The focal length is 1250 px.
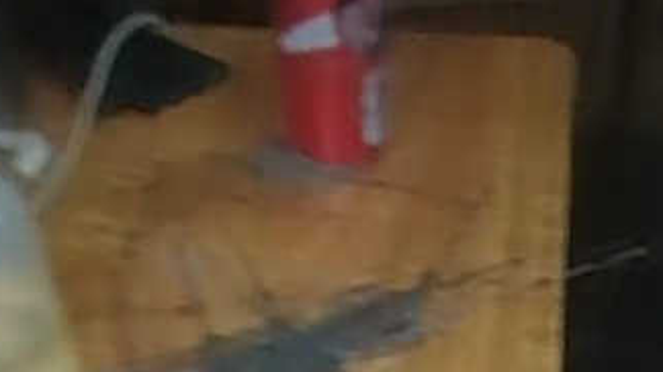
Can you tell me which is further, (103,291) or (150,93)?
(150,93)

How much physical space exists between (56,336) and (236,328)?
78 millimetres

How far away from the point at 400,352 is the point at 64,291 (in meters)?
0.149

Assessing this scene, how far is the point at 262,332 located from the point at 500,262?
0.370 feet

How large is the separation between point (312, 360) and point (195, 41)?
0.304 m

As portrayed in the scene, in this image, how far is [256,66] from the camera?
730 mm

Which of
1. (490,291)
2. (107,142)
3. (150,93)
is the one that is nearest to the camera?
(490,291)

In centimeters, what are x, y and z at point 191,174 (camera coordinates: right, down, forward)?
(-7.0, -0.6, 62.7)

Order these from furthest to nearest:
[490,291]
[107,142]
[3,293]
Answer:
[107,142] → [490,291] → [3,293]

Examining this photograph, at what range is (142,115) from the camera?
2.257ft

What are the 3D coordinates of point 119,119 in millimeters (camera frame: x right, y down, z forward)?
(-114, -36, 675)

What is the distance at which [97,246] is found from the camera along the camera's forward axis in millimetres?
583

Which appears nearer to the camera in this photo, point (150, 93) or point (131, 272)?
point (131, 272)

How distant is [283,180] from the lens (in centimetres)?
62.4

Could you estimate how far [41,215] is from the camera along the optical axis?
0.609 m

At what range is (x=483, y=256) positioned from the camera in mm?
566

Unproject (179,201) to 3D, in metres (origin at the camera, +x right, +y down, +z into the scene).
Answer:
(-0.074, 0.007, 0.610)

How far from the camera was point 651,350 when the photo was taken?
1569 millimetres

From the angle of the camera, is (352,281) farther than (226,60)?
No

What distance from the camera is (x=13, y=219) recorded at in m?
0.479

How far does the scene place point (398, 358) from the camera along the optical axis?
512 millimetres

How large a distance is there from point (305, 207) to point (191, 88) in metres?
0.166

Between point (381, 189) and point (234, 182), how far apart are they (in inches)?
2.88
